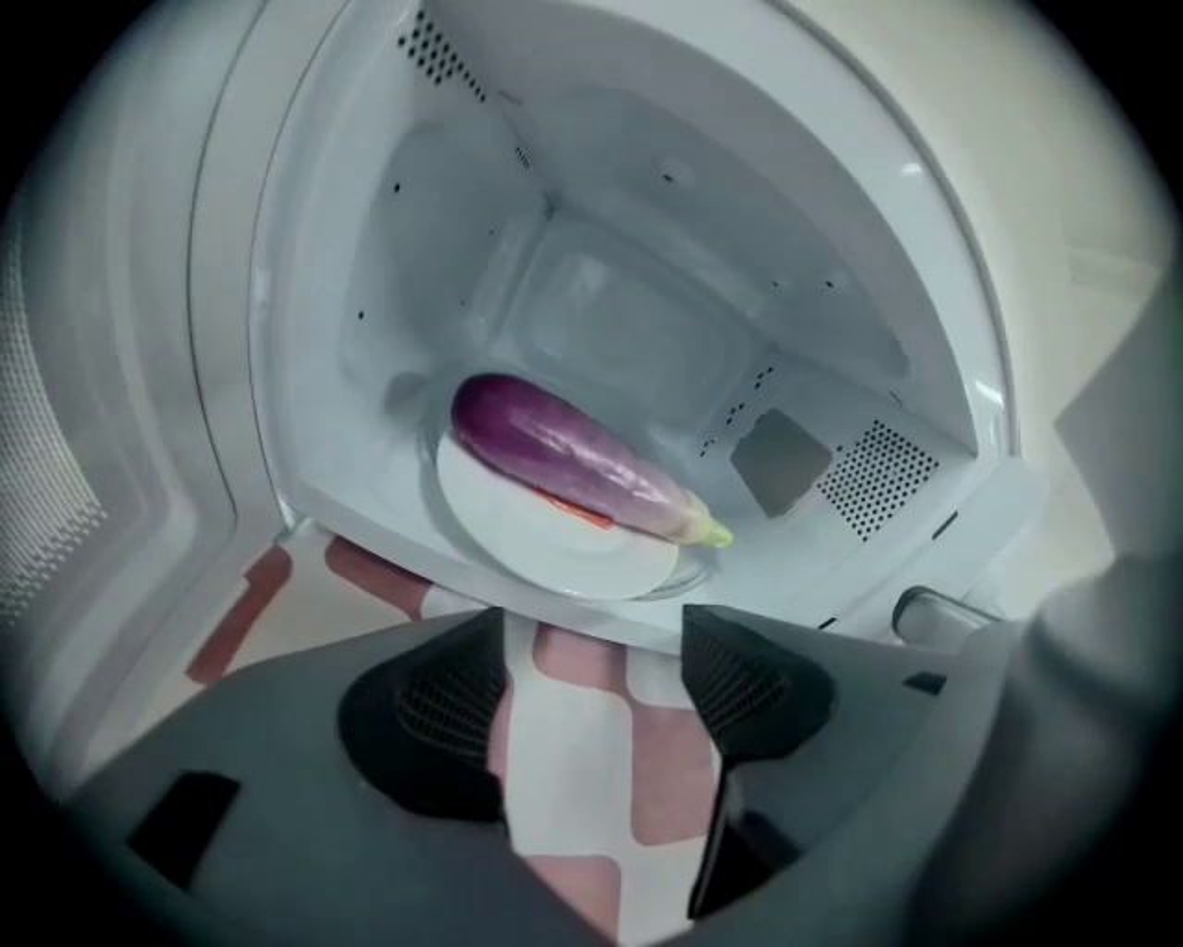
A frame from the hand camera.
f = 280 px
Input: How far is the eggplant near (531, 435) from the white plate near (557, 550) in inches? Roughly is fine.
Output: 2
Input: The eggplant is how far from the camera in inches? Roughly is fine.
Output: 5
